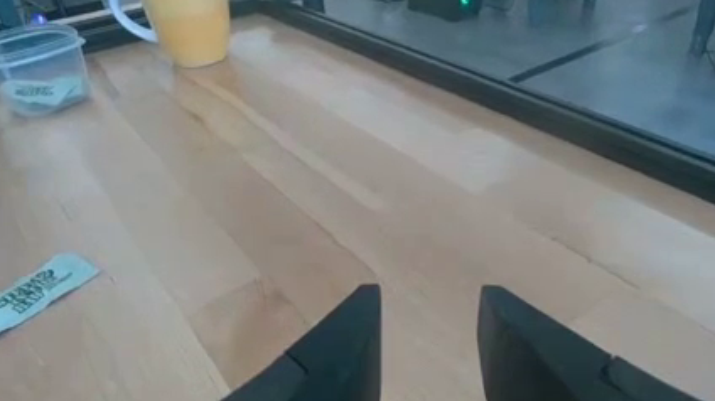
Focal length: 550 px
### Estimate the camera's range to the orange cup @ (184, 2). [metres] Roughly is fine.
0.54

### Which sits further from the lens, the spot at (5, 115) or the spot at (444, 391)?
spot at (5, 115)

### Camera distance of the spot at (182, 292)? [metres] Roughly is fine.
0.30

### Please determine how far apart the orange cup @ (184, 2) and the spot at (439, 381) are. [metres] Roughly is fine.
0.45

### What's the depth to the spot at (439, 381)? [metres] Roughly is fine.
0.24

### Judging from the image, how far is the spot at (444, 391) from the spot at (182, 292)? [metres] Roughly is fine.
0.15

